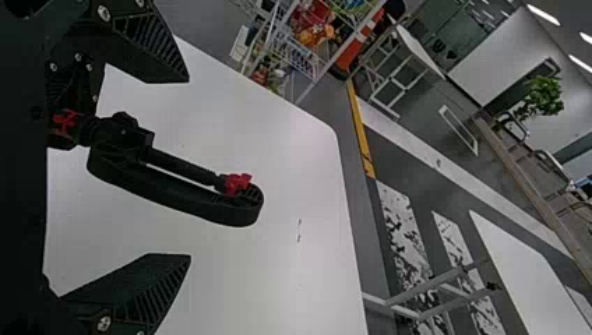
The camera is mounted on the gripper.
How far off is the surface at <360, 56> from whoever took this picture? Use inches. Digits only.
155.8
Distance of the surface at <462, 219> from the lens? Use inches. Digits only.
122.9
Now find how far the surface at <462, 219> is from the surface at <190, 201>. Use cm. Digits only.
346.6
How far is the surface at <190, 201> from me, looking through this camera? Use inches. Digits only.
6.7
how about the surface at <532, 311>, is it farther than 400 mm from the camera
Yes.
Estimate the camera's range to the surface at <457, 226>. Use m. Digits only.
2.923
